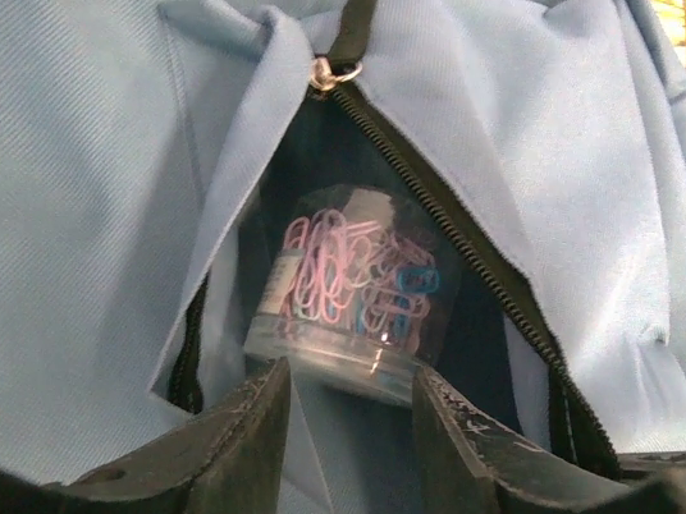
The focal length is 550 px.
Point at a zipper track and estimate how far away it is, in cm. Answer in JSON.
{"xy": [353, 105], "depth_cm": 15.3}
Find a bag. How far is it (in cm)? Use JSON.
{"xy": [71, 148], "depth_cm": 15.5}
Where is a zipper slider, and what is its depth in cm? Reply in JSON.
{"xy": [327, 79], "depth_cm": 15.6}
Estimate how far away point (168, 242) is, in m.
0.172
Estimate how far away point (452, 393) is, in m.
0.119
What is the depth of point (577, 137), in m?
0.205
